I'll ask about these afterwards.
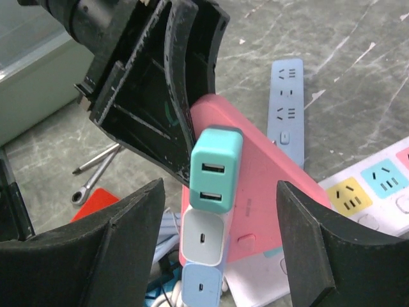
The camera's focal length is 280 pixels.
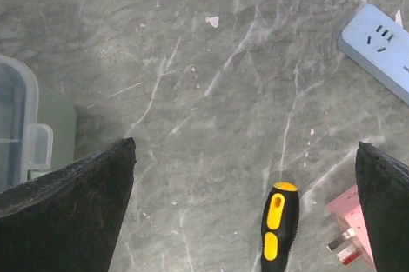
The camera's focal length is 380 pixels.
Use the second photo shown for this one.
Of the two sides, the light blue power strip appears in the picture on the right.
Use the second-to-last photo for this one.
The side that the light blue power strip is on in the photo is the right.
